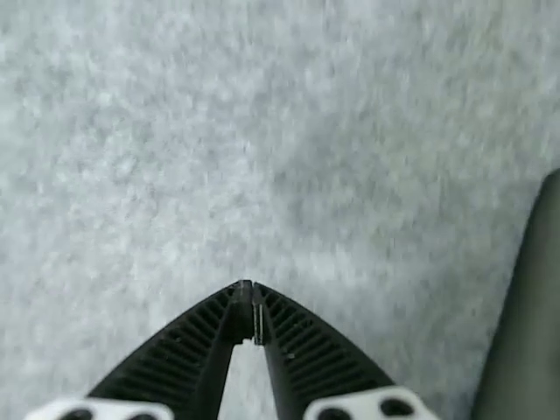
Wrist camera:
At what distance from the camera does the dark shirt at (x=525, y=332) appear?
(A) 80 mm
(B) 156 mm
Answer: B
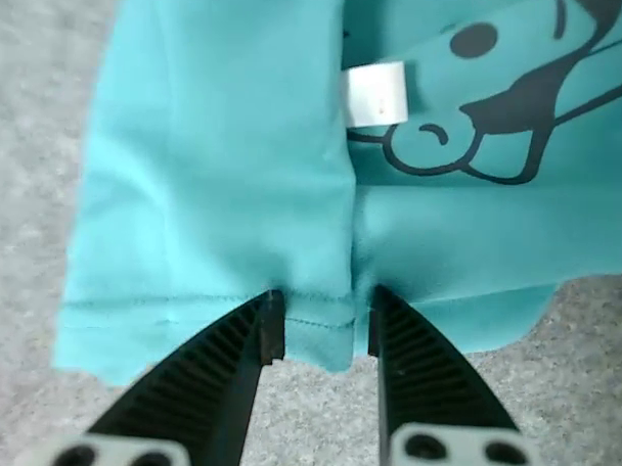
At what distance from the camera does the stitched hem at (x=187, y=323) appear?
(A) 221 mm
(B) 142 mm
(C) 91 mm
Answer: B
